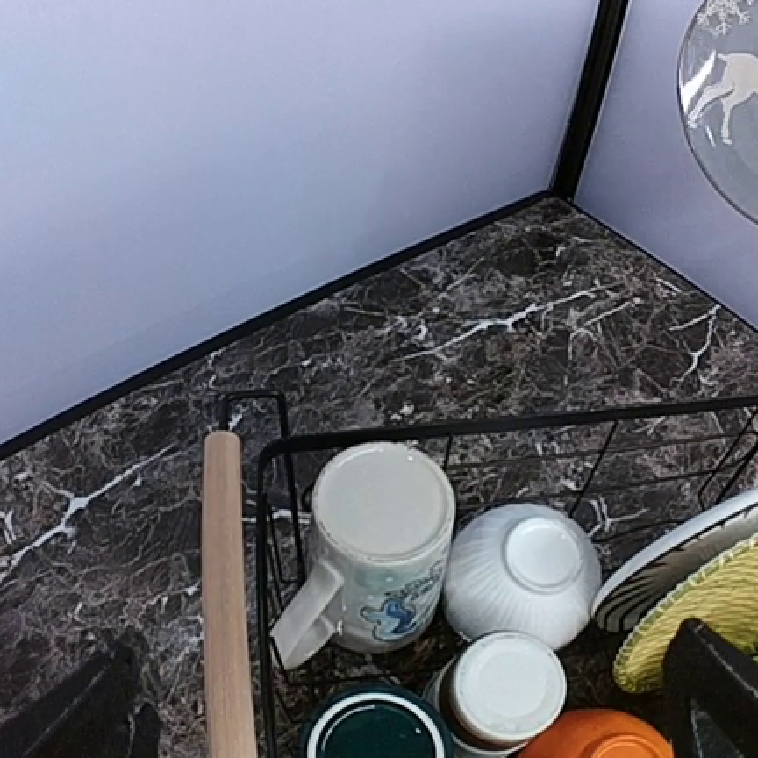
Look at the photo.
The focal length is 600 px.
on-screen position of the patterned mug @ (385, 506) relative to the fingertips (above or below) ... Above.
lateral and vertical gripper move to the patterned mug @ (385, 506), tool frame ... Left 0.01m, then down 0.11m.
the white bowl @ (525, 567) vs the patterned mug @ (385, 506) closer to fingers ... The patterned mug.
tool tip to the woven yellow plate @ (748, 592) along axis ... 0.19m.
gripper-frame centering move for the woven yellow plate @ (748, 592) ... Right 0.24m, then down 0.21m.
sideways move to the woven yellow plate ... Right 0.24m.
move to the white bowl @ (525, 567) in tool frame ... Right 0.08m, then down 0.19m, then forward 0.21m.
